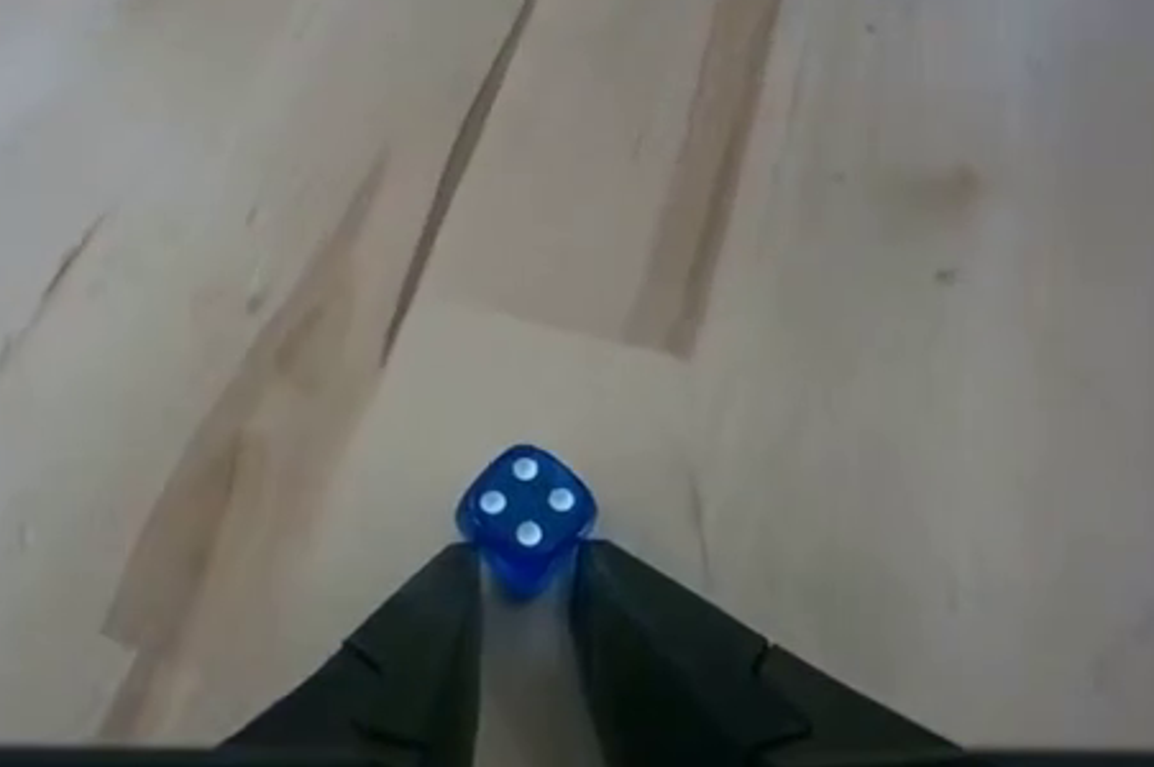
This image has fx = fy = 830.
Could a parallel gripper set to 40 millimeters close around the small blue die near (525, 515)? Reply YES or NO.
YES
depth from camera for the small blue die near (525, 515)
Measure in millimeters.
101 millimeters
